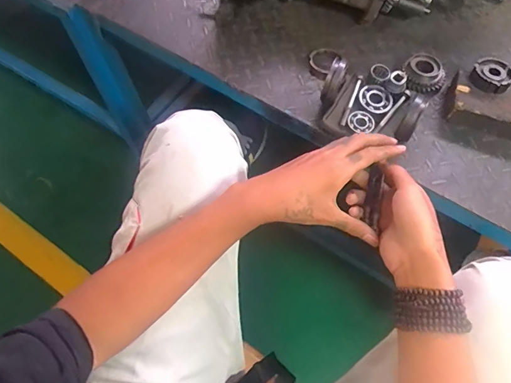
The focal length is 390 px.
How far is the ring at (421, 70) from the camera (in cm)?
67.2
